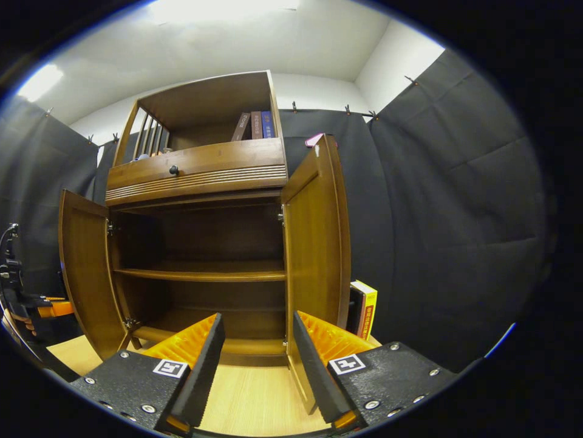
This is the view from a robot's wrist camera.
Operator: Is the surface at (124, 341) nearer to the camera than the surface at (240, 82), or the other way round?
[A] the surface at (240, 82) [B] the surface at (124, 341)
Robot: [B]
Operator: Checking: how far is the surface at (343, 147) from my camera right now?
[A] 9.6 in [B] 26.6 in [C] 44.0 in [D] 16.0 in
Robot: [C]
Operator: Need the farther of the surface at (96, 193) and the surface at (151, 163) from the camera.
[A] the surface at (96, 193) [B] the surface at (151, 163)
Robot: [A]
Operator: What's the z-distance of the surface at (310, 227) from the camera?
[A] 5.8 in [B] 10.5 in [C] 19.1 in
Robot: [B]
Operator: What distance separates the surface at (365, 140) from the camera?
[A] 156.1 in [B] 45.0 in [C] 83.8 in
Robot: [B]
